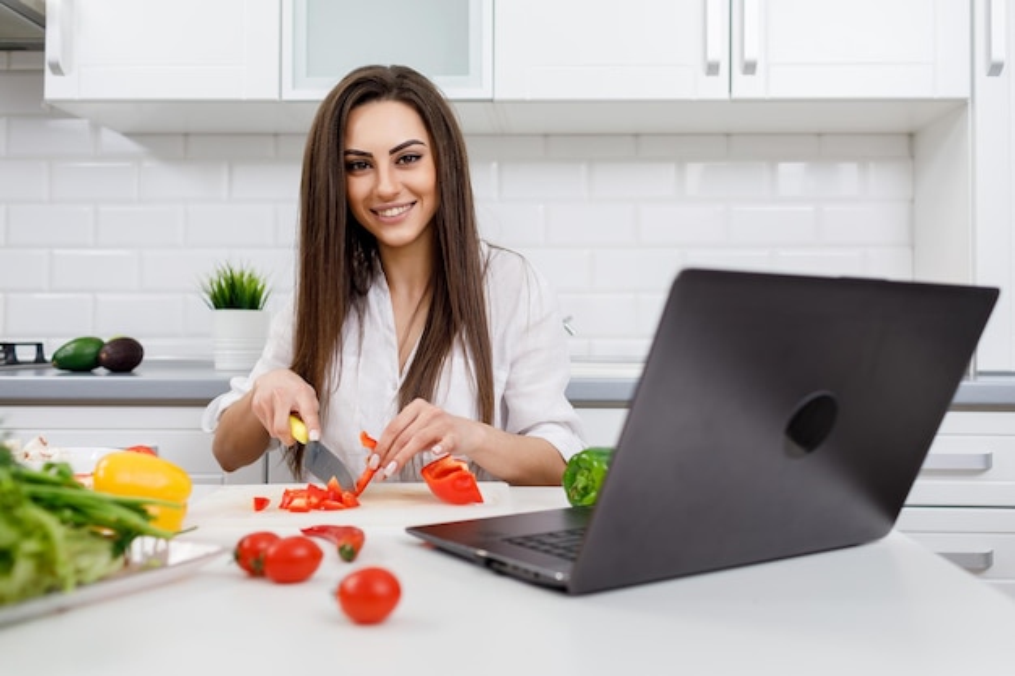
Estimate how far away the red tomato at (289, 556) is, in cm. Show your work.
Endpoints: (264, 559), (322, 559)
Physical span ≈ 4.2 cm
Span in pixels = 322 - 264 = 58 px
Focal length ≈ 1060 px
Depth = focal length * physical span / span in pixels = 1060 * 4.2 / 58 = 76.8 cm
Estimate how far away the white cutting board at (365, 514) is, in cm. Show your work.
Endpoints: (188, 508), (514, 502)
Physical span ≈ 34.4 cm
Span in pixels = sqrt((514 - 188)^2 + (508 - 502)^2) = 326 px
Depth = focal length * physical span / span in pixels = 1060 * 34.4 / 326 = 111.9 cm
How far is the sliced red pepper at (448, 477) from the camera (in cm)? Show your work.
Endpoints: (423, 479), (476, 479)
Physical span ≈ 5.9 cm
Span in pixels = 476 - 423 = 53 px
Depth = focal length * physical span / span in pixels = 1060 * 5.9 / 53 = 118.0 cm
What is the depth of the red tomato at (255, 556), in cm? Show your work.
Endpoints: (269, 531), (250, 576)
Physical span ≈ 3.6 cm
Span in pixels = sqrt((269 - 250)^2 + (576 - 531)^2) = 49 px
Depth = focal length * physical span / span in pixels = 1060 * 3.6 / 49 = 77.9 cm
